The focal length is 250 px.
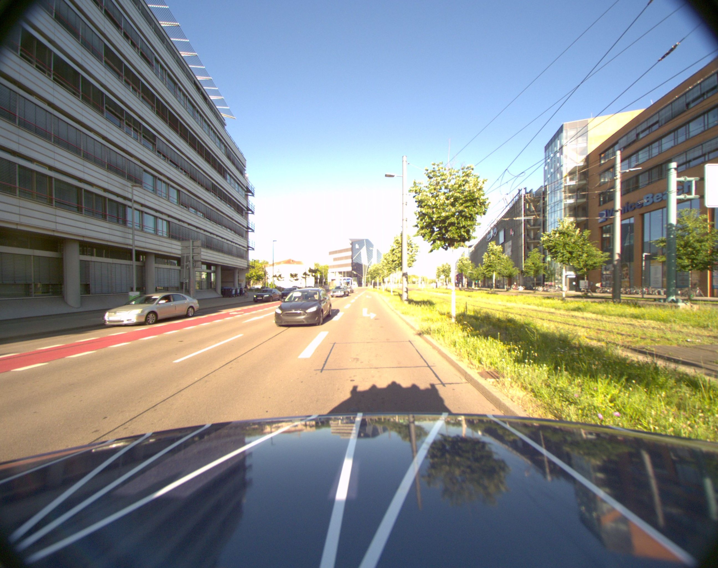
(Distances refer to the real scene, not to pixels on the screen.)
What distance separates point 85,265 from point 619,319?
29.8 m

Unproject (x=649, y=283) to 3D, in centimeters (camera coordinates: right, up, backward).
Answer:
(3642, 41, -3181)

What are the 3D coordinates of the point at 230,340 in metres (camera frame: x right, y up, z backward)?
(-4.24, -1.73, -8.24)

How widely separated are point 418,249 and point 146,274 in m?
21.7

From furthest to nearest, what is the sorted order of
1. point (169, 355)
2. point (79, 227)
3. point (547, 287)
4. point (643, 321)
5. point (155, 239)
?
point (547, 287) > point (155, 239) > point (79, 227) > point (643, 321) > point (169, 355)

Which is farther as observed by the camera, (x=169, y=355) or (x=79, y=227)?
(x=79, y=227)

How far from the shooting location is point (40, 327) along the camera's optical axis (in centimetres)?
1125

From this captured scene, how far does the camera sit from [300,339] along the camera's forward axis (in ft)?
26.3

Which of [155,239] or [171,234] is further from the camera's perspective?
[171,234]

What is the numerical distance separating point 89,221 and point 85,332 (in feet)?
26.9

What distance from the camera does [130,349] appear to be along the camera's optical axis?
24.6 ft

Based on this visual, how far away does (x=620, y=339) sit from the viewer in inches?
299

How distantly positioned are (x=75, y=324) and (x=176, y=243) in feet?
40.6

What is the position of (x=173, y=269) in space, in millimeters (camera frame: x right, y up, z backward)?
(-17790, 1652, -23964)

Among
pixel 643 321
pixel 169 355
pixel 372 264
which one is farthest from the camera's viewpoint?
pixel 372 264

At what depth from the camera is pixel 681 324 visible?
33.1 ft

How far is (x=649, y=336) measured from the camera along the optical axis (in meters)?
8.27

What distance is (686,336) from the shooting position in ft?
26.7

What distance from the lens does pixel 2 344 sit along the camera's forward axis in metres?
8.65

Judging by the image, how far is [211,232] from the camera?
29.1 m

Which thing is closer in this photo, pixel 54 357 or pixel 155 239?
pixel 54 357

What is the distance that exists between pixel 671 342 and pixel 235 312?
2020 cm

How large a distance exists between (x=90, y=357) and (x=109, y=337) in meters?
3.74
